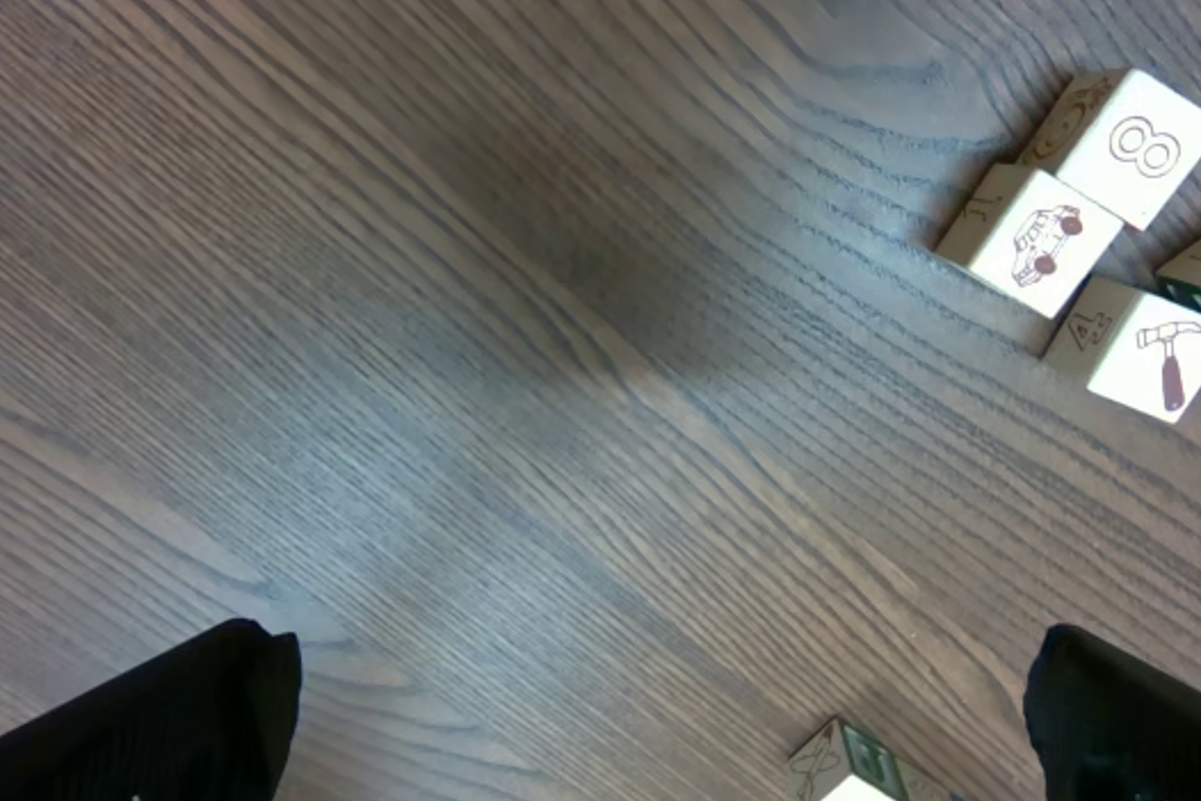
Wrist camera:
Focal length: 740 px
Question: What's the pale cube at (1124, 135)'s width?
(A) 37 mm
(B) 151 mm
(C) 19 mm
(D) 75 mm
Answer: (A) 37 mm

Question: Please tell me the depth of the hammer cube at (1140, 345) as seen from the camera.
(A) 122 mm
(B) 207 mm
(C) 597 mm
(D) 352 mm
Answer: (B) 207 mm

